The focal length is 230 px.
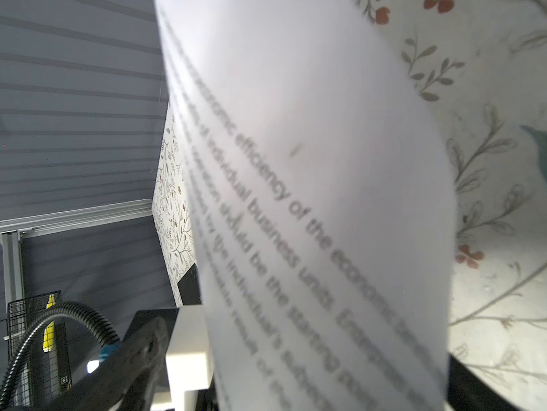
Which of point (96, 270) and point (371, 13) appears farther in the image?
point (96, 270)

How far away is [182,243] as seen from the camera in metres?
0.59

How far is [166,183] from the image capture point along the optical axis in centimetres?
62.2

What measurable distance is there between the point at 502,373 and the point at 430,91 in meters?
0.14

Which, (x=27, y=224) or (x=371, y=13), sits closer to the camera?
(x=371, y=13)

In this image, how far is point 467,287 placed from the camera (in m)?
0.12

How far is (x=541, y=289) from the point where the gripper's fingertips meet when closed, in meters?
0.12

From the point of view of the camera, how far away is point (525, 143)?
9.4cm

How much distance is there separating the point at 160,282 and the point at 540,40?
96.6cm

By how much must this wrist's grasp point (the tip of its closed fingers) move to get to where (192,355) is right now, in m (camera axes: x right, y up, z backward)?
(-0.043, -0.022, -0.023)

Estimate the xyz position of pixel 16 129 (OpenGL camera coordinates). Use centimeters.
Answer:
(-50.5, 14.1, -47.0)

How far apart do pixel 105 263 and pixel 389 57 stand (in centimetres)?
94.7

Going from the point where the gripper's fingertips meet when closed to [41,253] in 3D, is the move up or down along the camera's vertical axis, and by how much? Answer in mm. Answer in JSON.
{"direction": "down", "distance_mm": 89}

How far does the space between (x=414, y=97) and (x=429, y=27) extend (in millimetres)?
32

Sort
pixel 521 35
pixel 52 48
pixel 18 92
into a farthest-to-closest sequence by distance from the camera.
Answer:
pixel 18 92 > pixel 52 48 > pixel 521 35

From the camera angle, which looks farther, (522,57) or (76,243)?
(76,243)

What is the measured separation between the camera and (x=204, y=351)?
120mm

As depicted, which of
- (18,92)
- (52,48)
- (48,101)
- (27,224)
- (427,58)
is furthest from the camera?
(27,224)

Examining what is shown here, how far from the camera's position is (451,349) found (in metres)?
0.13

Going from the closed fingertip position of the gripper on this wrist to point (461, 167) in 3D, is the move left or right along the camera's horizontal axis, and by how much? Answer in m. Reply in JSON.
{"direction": "right", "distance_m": 0.093}

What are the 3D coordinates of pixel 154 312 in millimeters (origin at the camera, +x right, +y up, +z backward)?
(-70, -59, -141)

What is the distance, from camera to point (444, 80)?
4.43 inches

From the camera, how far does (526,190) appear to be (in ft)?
0.32

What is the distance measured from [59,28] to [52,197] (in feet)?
1.65

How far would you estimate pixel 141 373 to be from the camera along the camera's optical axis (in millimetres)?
80

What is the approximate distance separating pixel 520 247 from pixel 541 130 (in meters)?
0.05

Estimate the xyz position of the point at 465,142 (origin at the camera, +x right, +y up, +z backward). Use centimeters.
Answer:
(9.6, 2.9, -11.0)
